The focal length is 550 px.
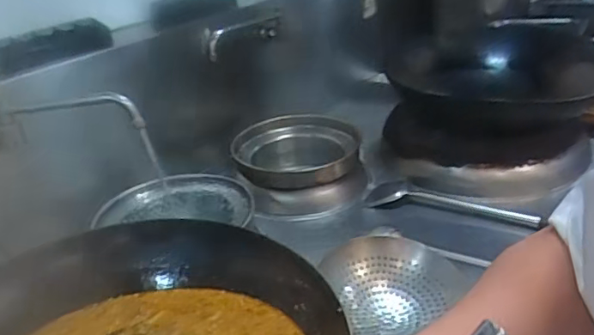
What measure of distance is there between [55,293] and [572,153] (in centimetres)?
111.2

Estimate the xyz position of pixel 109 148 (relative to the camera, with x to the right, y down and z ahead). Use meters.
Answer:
(-0.466, -0.048, 1.380)

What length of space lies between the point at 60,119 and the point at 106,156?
197 mm

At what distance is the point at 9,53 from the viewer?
114.1 cm

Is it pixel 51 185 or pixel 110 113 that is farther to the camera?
pixel 51 185

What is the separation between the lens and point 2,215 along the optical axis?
4.525ft

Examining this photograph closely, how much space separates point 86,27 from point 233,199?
491 mm

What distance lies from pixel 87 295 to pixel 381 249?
520mm

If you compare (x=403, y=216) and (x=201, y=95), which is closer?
(x=403, y=216)

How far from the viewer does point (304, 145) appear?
1.52m

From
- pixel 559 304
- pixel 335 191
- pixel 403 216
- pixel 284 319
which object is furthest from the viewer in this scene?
pixel 335 191

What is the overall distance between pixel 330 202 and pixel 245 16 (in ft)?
1.71

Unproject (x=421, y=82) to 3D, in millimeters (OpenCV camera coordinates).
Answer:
(334, -230, 1495)

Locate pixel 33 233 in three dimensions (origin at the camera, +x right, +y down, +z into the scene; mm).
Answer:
(-694, 173, 1460)

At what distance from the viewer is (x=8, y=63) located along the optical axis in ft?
3.80

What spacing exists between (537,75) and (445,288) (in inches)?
27.51

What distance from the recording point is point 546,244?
1.427 feet

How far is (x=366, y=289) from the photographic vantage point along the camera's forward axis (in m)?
1.02

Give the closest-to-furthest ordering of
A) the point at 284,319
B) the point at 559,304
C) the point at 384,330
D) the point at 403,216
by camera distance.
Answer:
the point at 559,304 → the point at 284,319 → the point at 384,330 → the point at 403,216

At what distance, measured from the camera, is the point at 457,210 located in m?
1.23

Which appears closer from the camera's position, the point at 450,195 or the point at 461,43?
the point at 450,195

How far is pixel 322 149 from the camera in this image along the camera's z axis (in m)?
1.51

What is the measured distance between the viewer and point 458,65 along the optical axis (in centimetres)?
152.6
